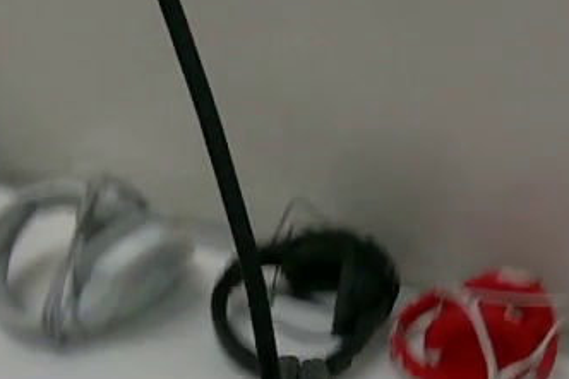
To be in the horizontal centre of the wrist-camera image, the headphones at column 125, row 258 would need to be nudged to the right.
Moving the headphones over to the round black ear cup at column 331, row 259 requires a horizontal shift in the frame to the right.
